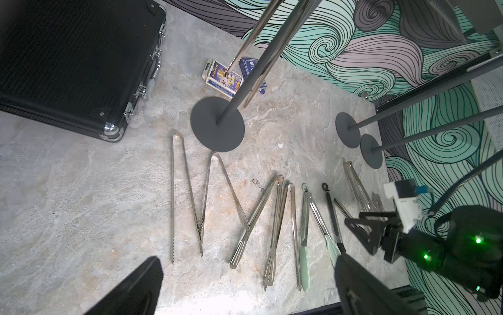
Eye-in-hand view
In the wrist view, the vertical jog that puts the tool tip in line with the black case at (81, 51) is 10.8 cm up.
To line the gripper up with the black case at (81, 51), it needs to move 29.2 cm to the left.
